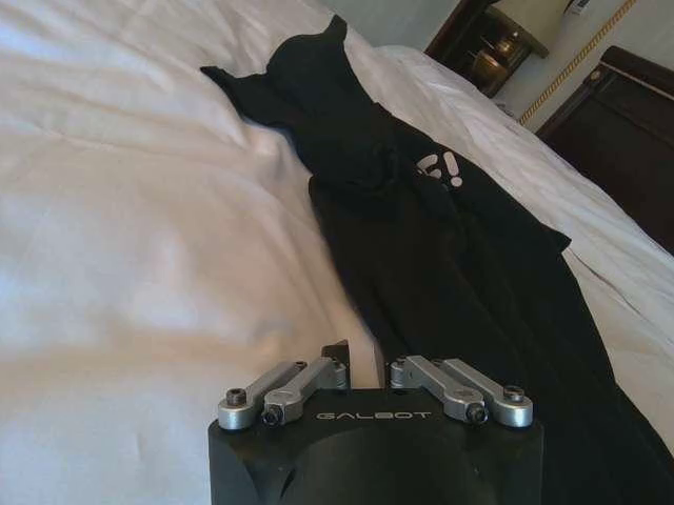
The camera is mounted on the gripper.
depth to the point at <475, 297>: 11.4 inches
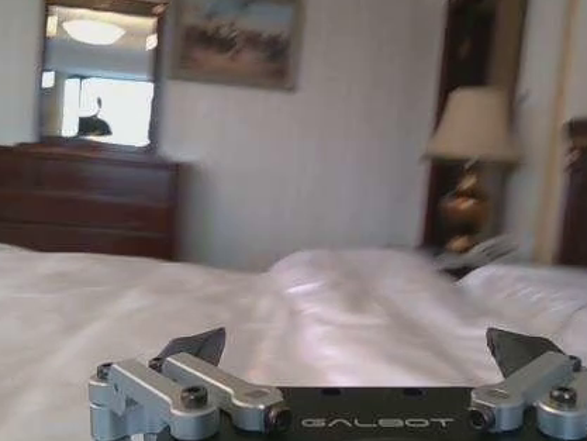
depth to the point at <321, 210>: 145.3 inches
